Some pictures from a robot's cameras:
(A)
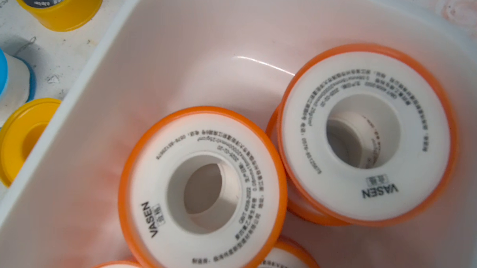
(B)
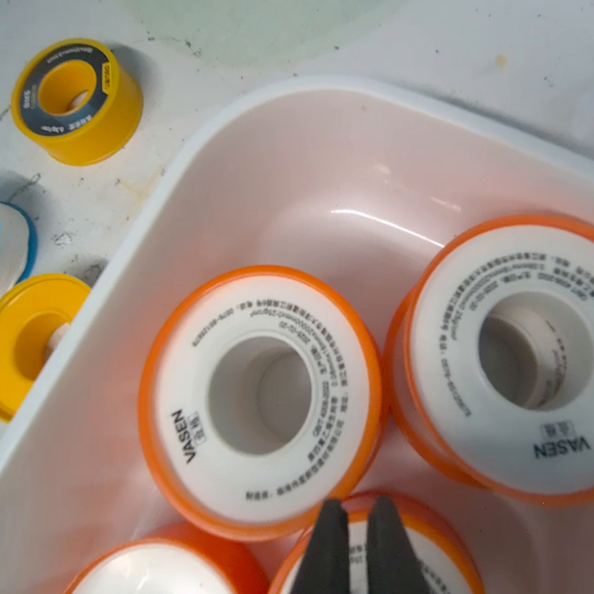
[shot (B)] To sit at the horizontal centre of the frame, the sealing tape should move right.
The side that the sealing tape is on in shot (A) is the right.
